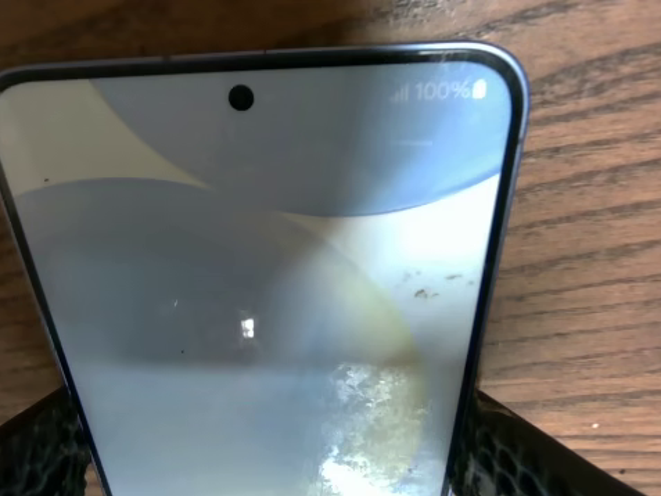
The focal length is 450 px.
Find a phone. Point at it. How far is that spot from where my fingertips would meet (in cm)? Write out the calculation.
Where the fingertips would meet: at (273, 409), depth ≈ 9.5 cm
Phone: at (257, 194), depth ≈ 6.6 cm
Ahead = object depth - fingertip depth = 6.6 - 9.5 = -2.9 cm
Right of the fingertips ≈ -0.2 cm
Down from the fingertips ≈ -4.2 cm
Straight-line distance = √(ahead² + right² + down²) = √((-2.9)² + (-0.2)² + (-4.2)²) = 5.1 cm
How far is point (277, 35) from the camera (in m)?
0.064
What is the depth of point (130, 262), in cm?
7.2
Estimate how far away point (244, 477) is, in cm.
9.5
